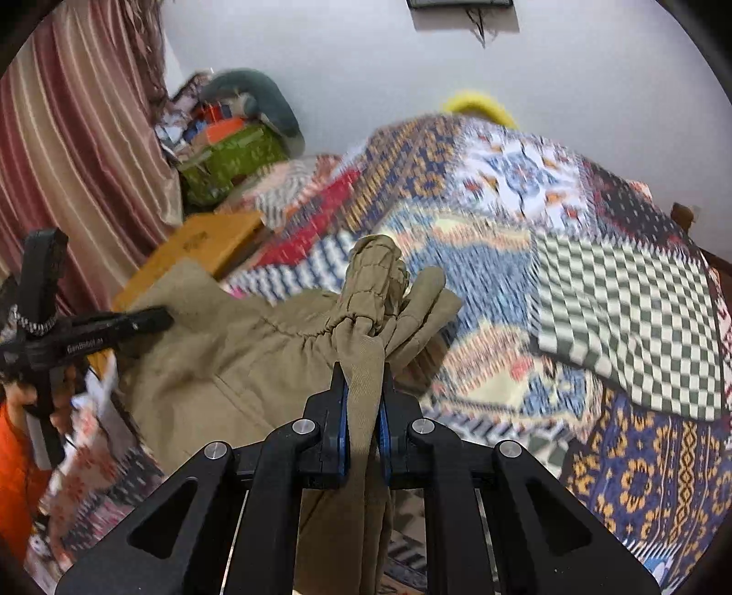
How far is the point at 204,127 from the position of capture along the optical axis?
111.0 centimetres

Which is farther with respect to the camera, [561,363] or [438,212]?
[438,212]

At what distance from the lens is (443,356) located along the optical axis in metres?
0.194

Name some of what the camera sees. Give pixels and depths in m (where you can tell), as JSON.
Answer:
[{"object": "white wall", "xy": [412, 69], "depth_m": 0.865}, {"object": "green bag", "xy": [234, 160], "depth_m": 1.118}, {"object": "pants", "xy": [220, 366], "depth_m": 0.189}, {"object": "striped curtain", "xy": [69, 160]}, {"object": "bunched elastic waistband", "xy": [375, 284], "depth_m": 0.132}]

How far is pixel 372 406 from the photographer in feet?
0.300

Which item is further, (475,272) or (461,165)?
(461,165)

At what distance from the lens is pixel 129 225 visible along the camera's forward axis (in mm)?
1081

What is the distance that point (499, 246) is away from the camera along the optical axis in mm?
251

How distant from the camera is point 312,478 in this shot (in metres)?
0.064

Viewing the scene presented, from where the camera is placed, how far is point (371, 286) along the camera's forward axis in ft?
0.433

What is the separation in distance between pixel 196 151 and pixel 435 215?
4.511 ft

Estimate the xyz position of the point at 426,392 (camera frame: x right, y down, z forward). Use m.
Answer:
(0.046, 0.060, 0.181)

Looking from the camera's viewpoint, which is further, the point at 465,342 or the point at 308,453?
the point at 465,342

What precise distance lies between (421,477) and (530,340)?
0.481ft

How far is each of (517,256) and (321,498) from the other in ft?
0.806

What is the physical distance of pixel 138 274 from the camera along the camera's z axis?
592 mm

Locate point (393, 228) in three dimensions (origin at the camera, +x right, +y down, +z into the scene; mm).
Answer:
(41, -86, 315)

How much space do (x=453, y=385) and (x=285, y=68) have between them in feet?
5.153
